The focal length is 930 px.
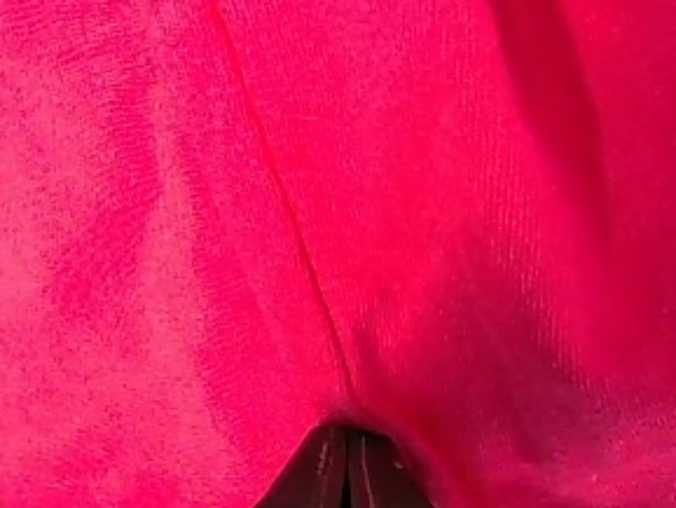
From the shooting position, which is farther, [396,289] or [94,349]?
[94,349]

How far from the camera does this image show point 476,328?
0.392ft

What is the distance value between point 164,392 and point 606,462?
67mm

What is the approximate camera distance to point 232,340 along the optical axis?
0.442 feet

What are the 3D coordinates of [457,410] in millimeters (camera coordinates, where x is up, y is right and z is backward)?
(-22, 17, -127)

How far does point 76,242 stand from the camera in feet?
0.44

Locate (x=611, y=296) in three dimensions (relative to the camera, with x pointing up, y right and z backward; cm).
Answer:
(-0.5, 3.4, -11.3)

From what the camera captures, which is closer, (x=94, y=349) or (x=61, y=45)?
(x=61, y=45)

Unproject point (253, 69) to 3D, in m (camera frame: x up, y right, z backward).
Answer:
(0.022, -0.010, -0.113)

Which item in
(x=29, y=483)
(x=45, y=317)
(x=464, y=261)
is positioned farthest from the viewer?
(x=29, y=483)

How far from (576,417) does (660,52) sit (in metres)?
0.05

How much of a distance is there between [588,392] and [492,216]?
0.087 ft

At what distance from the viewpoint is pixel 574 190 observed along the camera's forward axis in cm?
10.9

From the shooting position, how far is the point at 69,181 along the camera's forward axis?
129 millimetres

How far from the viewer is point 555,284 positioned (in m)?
0.11

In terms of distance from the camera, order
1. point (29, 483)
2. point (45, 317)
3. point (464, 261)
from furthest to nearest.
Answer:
point (29, 483) → point (45, 317) → point (464, 261)

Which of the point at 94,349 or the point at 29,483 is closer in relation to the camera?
the point at 94,349

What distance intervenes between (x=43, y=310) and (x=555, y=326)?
0.08 metres

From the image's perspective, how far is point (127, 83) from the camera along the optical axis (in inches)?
4.72

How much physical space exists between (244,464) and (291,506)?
4.3 cm

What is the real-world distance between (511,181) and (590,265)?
1.5cm

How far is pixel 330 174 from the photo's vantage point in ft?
0.38

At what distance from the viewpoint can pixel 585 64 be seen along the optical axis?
0.333 feet
